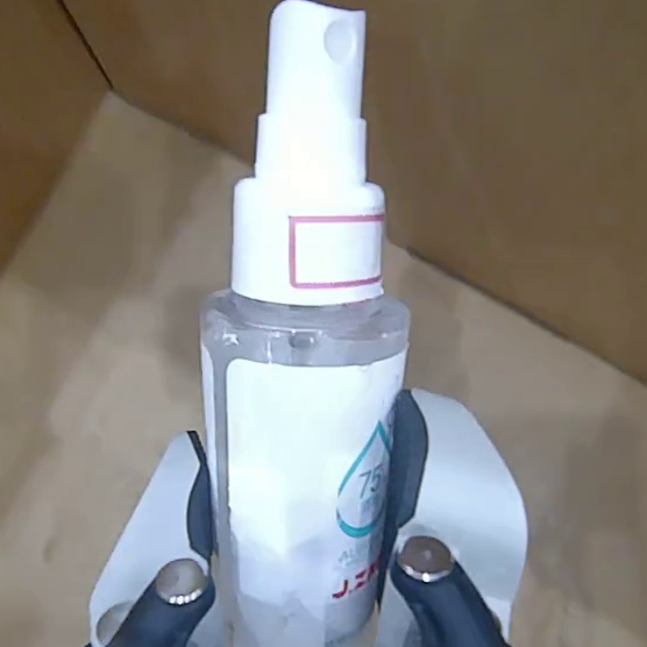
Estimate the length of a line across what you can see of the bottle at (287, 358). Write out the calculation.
True span ≈ 3.5 cm
Edge pixels: (201, 358), (405, 358)
Span in pixels = 405 - 201 = 204 px
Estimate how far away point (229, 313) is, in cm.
9.3
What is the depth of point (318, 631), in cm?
11.0
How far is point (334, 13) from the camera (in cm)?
8.2
